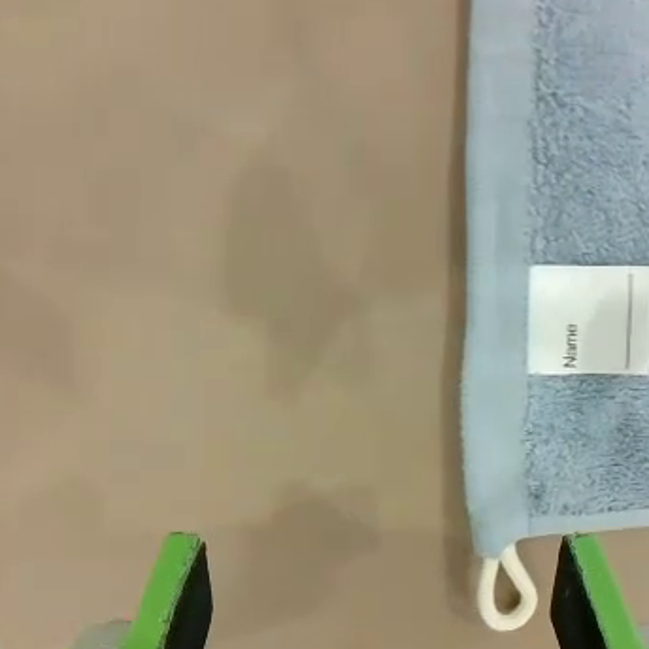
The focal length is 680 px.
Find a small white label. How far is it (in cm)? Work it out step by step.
Location: (589, 312)
Edge pixels: (590, 266), (590, 372)
Span in the image = 372 - 266 = 106 px
Physical span ≈ 3.0 cm
Depth = focal length · physical span / span in the image = 680 · 3.0 / 106 = 19.2 cm
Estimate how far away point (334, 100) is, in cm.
16.9
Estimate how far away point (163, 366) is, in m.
0.182
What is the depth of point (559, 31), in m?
0.168
